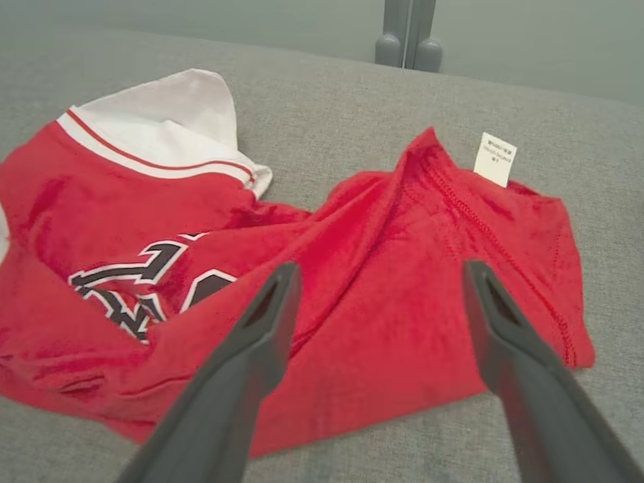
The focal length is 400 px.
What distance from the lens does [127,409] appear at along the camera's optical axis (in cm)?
16.5

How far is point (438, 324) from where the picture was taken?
18.8 centimetres

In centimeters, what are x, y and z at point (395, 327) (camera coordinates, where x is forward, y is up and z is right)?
(18.5, -4.0, 3.4)

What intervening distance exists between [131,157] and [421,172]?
19.7cm

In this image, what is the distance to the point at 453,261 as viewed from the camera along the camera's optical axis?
0.205 meters

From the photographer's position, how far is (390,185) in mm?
223

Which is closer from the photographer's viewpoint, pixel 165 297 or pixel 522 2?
pixel 165 297

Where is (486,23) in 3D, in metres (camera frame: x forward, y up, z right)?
(0.569, 0.324, 0.243)

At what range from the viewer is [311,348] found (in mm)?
176

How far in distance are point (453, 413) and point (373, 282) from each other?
78 millimetres

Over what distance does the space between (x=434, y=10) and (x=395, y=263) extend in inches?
21.00

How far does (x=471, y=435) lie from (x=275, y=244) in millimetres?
139

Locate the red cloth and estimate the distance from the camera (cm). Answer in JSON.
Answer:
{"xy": [367, 275], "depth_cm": 19.8}

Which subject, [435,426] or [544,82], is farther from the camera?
[544,82]

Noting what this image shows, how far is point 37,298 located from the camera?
0.630 ft

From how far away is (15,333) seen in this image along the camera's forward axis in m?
0.181

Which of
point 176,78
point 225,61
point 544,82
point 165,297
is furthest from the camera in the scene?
point 544,82

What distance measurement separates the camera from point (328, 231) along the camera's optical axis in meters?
0.212
